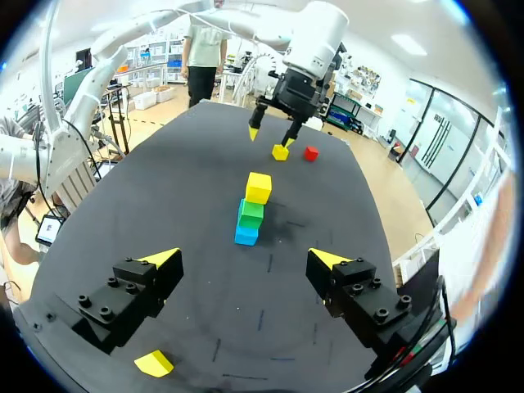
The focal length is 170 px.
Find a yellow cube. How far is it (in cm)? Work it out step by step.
Pixel: (259, 183)
Edge pixels: (256, 202), (261, 174)
Apparent size = √((261 − 256)² + (202 − 174)²) = 28 px
True size ≈ 4.0 cm
Distance from the camera = focal length × true size / apparent size = 170 × 4.0 / 28 = 24.3 cm
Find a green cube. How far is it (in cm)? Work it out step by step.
Pixel: (250, 212)
Edge pixels: (248, 228), (252, 203)
Apparent size = √((252 − 248)² + (228 − 203)²) = 25 px
True size ≈ 3.6 cm
Distance from the camera = focal length × true size / apparent size = 170 × 3.6 / 25 = 24.5 cm
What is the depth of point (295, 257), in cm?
25.8
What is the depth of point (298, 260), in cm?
25.4
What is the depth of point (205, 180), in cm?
34.3
